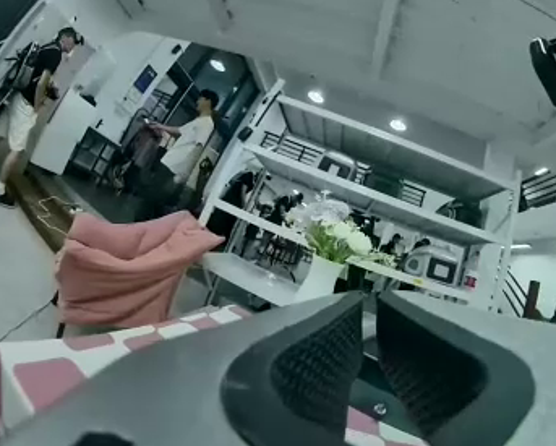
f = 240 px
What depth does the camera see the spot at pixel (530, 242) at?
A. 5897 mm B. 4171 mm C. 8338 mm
B
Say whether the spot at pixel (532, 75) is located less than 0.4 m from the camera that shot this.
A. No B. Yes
A
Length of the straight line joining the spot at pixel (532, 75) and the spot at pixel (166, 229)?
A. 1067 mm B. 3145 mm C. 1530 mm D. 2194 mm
B
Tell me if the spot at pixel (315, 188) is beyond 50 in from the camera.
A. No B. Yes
B
